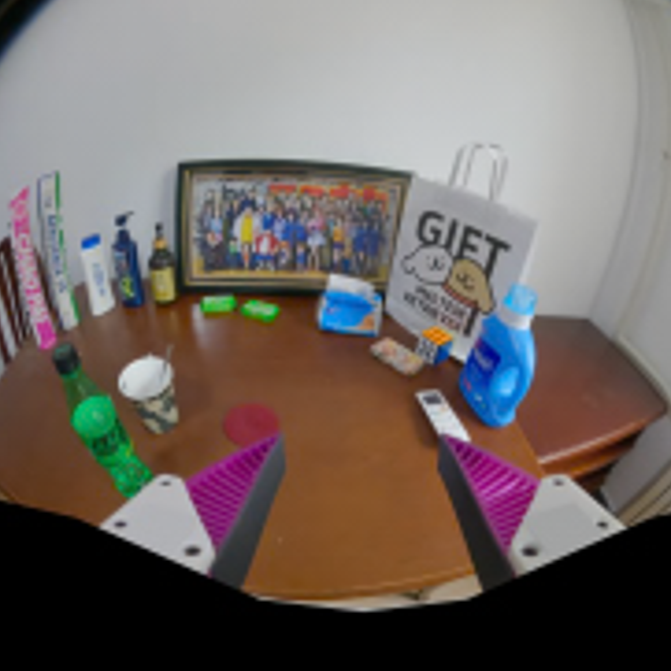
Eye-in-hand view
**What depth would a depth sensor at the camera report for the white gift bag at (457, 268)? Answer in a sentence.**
Judging by eye, the white gift bag at (457, 268) is 0.624 m from the camera.

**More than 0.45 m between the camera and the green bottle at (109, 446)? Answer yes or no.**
No

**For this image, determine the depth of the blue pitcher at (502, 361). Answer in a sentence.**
Looking through the camera, the blue pitcher at (502, 361) is about 0.490 m away.

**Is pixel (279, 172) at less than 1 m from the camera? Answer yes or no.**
Yes

